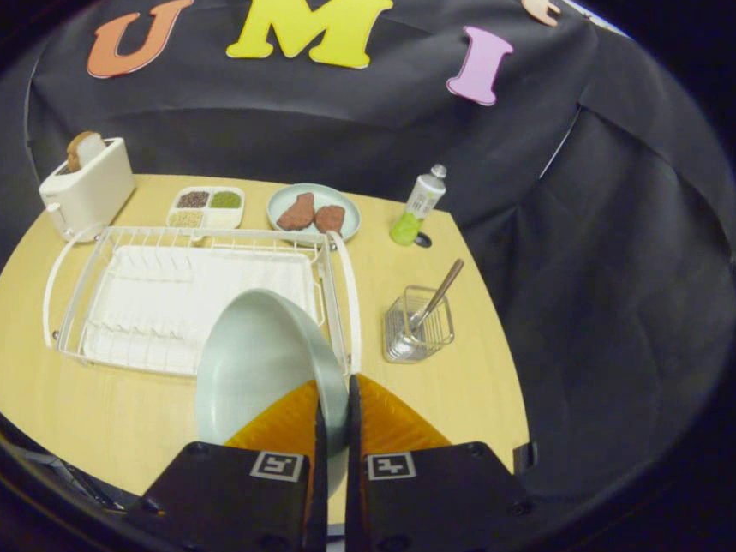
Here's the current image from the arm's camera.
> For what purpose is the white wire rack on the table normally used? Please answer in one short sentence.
It is normally used for holding washed dishes while they drain and dry.
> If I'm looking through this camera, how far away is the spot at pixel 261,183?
64.6 cm.
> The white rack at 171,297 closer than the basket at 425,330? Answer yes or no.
Yes.
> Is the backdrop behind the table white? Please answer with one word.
No
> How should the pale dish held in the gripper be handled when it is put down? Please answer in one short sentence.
It should be held firmly by the rim and lowered gently before being released.
